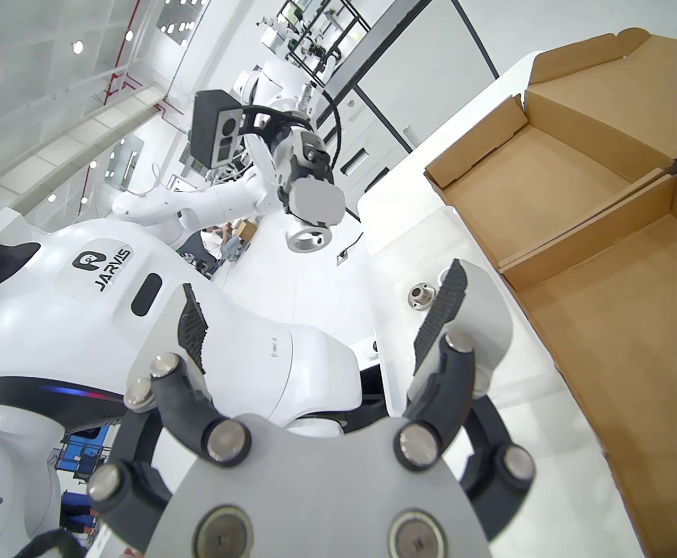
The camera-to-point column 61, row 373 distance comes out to 26.1 cm.
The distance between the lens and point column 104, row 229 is 35.4 cm.
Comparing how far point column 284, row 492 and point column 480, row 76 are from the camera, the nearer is point column 284, row 492.
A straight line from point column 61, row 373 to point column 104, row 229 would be 19.5 cm long.
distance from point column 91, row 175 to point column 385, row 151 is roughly 661.4 cm
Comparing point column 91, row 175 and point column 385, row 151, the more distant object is point column 91, row 175.
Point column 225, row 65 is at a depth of 477.3 cm.
